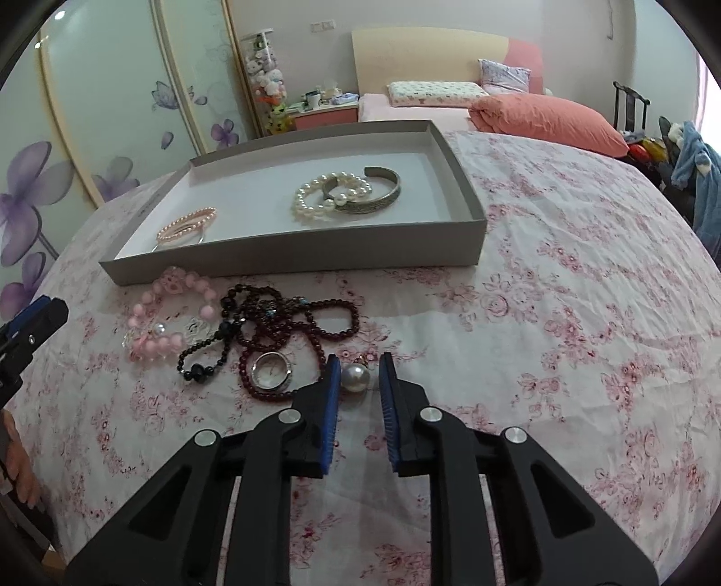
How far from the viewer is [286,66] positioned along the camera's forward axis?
153.9 cm

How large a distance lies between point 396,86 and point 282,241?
1885mm

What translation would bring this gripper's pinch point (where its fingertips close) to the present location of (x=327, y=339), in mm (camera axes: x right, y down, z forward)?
(-18, -12, 13)

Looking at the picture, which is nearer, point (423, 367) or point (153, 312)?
point (423, 367)

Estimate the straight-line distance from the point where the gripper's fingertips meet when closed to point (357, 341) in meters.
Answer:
0.016

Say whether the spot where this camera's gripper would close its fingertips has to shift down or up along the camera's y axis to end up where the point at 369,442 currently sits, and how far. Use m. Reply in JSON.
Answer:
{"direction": "down", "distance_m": 0.028}

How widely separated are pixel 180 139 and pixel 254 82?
0.836 m

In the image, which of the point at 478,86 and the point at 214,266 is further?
the point at 478,86

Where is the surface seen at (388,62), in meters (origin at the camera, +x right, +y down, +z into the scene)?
(0.205, -1.650, 1.481)

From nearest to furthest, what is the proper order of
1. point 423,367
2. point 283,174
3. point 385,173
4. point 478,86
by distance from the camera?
point 423,367 < point 385,173 < point 283,174 < point 478,86

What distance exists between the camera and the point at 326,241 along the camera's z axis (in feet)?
0.497

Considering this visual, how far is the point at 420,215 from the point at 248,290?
133 millimetres

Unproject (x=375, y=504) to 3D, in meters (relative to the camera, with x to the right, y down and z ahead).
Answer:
(0.006, 0.086, 0.089)

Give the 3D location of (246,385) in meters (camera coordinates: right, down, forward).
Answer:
(-0.058, 0.047, 0.128)

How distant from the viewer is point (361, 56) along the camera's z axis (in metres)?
1.453

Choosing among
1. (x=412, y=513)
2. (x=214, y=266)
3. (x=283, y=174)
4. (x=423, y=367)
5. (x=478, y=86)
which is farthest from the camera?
(x=478, y=86)

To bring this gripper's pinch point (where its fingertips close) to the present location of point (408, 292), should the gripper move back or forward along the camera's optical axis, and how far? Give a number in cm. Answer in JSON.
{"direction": "forward", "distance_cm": 2.7}

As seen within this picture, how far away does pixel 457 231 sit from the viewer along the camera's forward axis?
141 mm

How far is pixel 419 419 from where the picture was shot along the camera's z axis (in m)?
0.075

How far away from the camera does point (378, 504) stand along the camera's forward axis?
3.48 inches

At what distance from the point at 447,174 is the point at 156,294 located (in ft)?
0.863

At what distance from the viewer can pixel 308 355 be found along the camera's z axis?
0.138 metres

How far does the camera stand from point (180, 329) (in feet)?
0.518

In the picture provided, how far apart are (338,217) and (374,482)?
17.8 centimetres

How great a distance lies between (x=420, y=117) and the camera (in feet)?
4.091

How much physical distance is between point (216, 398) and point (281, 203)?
0.571ft

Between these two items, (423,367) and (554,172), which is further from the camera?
(554,172)
